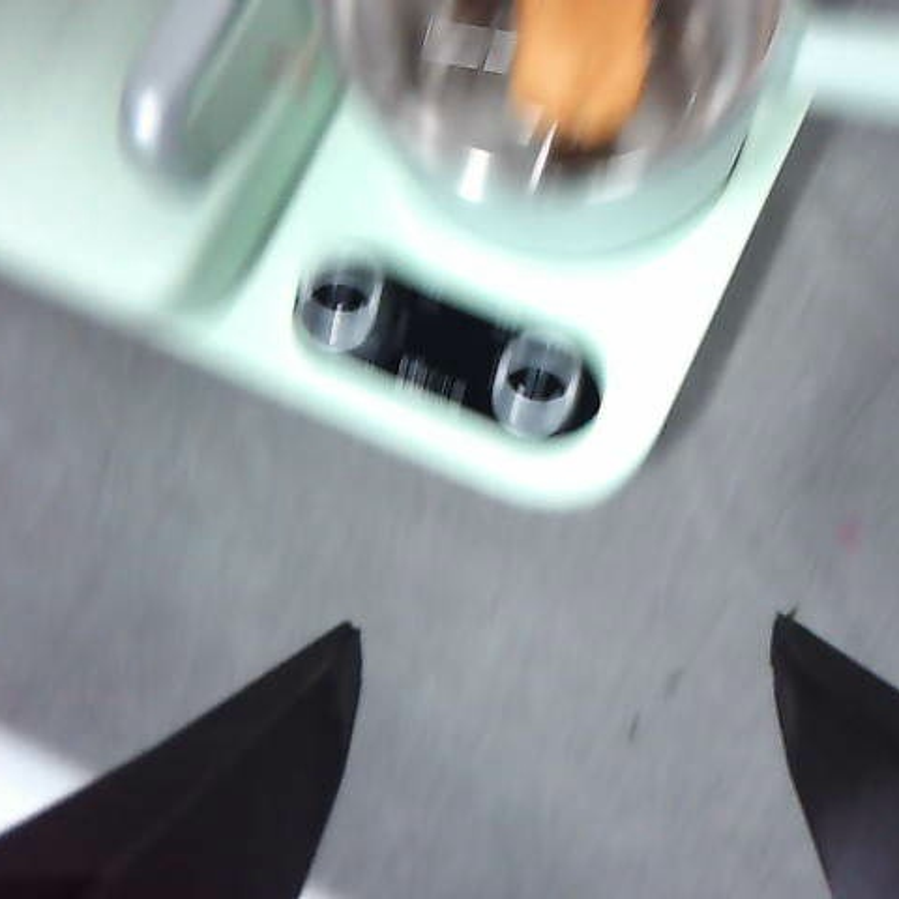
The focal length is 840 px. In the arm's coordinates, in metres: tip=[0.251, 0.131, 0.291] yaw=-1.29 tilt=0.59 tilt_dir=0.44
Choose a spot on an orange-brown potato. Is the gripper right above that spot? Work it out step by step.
Orange-brown potato: pixel (581, 60)
Where the gripper would land: (621, 632)
Gap right in the image ≈ -0.010 m
Gap up in the image ≈ 0.194 m
Image right, in the arm's axes = (cos(yaw), sin(yaw)) = (cos(-1.29), sin(-1.29)) = (0.277, -0.961)
Image up, in the arm's axes = (-sin(yaw), cos(yaw)) = (0.961, 0.277)
Move = gap right × image right + gap up × image up = -0.010 × (0.277, -0.961) + 0.194 × (0.961, 0.277) = (0.184, 0.063) m
Target = tip + move = (0.251, 0.131) + (0.184, 0.063) = (0.435, 0.194) m
Distance to move = √(0.184² + 0.063²) = 0.194 m
Lined up (within 0.02 m)? 0.194 ≥ 0.02, so no
